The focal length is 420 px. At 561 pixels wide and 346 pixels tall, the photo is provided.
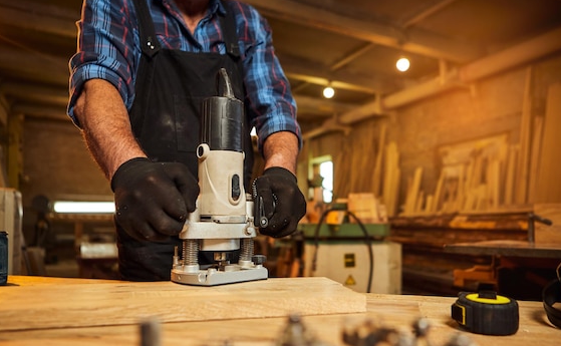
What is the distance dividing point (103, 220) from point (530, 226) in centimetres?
739

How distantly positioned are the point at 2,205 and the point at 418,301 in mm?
2776

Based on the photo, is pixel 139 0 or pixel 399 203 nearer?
pixel 139 0

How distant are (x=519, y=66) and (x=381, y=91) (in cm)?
217

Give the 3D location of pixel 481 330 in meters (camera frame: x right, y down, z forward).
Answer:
(0.38, 0.30, 0.78)

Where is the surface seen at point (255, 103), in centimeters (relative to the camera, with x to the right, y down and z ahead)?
(-10, -27, 165)

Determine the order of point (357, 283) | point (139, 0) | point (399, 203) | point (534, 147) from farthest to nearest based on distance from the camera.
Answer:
1. point (399, 203)
2. point (534, 147)
3. point (357, 283)
4. point (139, 0)

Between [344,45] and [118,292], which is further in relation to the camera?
[344,45]

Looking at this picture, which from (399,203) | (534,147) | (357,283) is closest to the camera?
(357,283)

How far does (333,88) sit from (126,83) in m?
6.51

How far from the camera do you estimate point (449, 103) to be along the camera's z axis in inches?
251

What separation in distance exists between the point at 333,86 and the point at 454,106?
6.67 feet

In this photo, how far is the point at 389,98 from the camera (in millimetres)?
7085

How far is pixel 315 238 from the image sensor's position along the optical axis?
138 inches

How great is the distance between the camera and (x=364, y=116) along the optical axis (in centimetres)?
779

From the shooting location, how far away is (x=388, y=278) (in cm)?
360

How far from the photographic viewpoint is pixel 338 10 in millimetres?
4635

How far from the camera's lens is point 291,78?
7.35 m

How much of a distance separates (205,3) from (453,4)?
12.8 feet

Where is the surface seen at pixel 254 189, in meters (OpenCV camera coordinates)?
(-0.07, 0.04, 1.17)

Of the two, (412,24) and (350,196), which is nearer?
(350,196)

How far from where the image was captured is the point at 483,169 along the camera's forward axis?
5634mm

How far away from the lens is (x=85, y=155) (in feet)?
32.1
